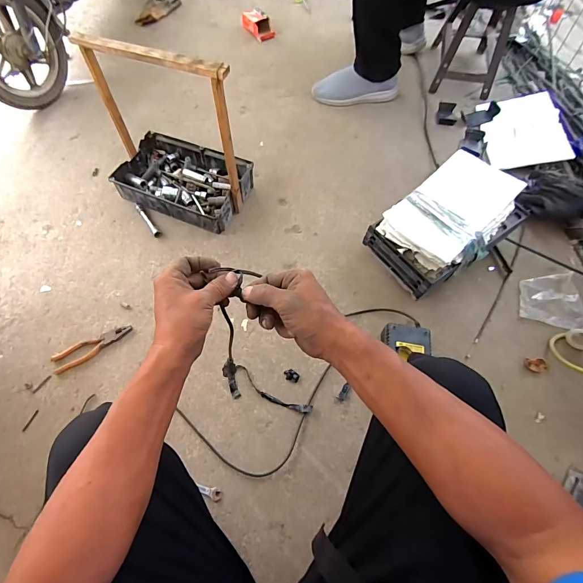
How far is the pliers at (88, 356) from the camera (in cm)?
78.4
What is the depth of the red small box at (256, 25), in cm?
127.0
